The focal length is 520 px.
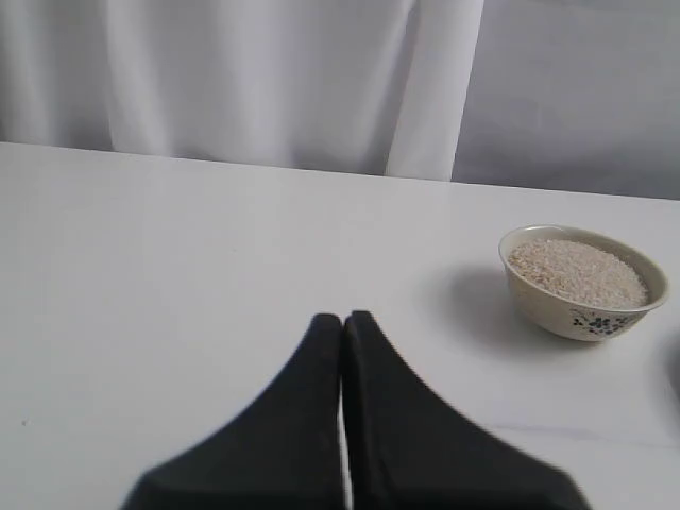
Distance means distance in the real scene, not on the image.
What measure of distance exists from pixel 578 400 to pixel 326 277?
0.220m

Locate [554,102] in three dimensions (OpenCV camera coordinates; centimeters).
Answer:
(26.6, -15.9, 64.9)

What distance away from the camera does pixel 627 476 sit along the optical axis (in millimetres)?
310

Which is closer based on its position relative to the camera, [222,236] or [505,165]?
[222,236]

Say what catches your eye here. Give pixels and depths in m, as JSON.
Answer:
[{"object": "white bowl", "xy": [584, 283], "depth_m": 0.413}]

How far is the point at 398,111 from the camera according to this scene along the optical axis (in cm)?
66.0

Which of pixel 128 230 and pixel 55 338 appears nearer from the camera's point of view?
pixel 55 338

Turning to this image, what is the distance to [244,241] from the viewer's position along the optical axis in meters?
0.524

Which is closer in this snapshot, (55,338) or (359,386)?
(359,386)

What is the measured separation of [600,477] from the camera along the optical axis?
1.013 feet

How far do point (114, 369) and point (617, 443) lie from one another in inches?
13.15

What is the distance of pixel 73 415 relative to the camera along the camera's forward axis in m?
0.330

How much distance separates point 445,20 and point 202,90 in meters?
0.308

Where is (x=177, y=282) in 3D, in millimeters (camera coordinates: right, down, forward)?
(-140, 44, 457)

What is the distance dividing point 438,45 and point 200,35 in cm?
28.1

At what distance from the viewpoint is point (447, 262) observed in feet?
1.663

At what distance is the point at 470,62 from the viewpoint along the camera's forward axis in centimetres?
60.9

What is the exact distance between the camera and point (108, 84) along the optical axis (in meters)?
0.660
